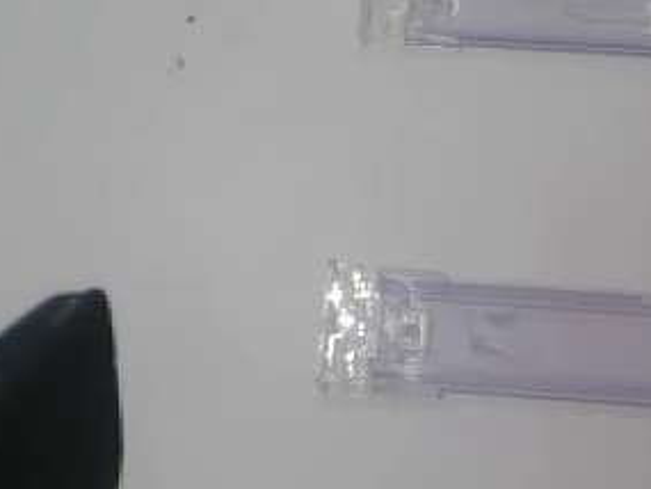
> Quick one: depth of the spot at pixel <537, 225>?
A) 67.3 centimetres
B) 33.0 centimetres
B
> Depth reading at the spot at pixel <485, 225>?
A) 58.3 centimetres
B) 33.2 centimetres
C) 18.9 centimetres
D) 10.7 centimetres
B
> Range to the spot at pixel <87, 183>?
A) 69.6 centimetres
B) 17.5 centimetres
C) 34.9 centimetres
C
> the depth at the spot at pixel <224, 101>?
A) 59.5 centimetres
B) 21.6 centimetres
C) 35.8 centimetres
C
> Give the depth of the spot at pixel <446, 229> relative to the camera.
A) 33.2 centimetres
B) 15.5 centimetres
A
